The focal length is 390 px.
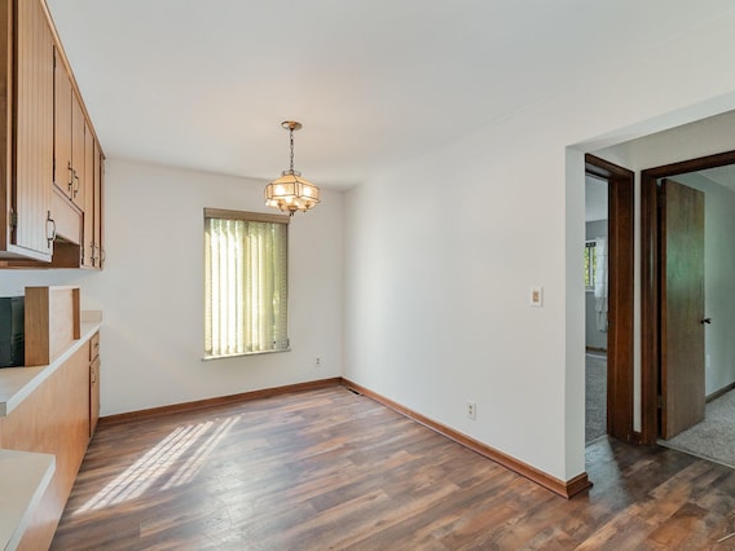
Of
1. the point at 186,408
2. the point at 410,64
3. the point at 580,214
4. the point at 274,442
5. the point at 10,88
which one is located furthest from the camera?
the point at 186,408

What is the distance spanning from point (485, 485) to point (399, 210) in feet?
8.28

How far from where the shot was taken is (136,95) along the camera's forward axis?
2.44m

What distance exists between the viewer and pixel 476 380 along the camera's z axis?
2994mm

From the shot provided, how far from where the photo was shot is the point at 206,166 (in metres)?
3.91

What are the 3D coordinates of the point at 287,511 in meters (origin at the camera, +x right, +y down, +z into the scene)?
(-0.46, 1.37, 2.27)

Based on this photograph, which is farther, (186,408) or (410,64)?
(186,408)

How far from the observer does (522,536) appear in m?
2.00

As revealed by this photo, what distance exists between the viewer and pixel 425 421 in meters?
3.53

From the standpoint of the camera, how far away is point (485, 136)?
2.93 m

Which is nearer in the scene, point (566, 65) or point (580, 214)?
point (566, 65)

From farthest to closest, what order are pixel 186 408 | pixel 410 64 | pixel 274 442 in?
pixel 186 408 → pixel 274 442 → pixel 410 64

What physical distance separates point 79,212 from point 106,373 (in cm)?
180

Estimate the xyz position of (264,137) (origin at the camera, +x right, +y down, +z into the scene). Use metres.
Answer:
(-0.82, -1.10, 3.13)

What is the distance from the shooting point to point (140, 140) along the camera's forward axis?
3.22 m

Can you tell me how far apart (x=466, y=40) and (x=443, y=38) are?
0.38 feet

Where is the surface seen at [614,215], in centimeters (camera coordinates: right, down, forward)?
(203, -49, 313)

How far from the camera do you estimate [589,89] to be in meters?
2.24

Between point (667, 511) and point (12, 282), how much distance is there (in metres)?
4.98

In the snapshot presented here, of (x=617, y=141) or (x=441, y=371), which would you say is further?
(x=441, y=371)

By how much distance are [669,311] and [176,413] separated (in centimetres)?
455

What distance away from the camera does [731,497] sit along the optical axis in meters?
2.27

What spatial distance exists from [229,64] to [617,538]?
3176 mm
